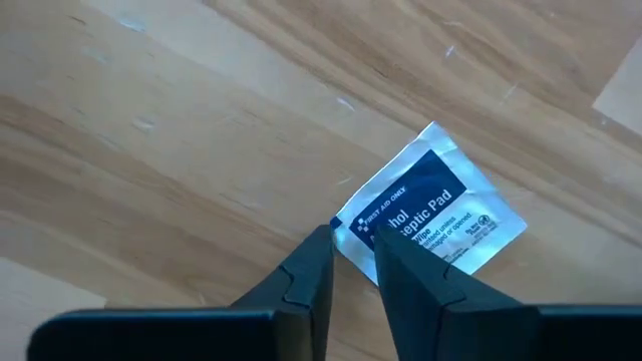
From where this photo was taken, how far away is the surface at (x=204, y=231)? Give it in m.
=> 0.102 meters
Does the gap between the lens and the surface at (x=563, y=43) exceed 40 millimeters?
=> yes
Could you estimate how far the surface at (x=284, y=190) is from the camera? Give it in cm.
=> 10.0 centimeters
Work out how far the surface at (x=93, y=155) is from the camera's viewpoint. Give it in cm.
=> 9.5 centimeters
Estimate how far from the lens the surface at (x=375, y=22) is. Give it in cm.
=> 8.9 centimeters
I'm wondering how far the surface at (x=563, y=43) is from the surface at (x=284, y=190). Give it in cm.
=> 9.0 centimeters
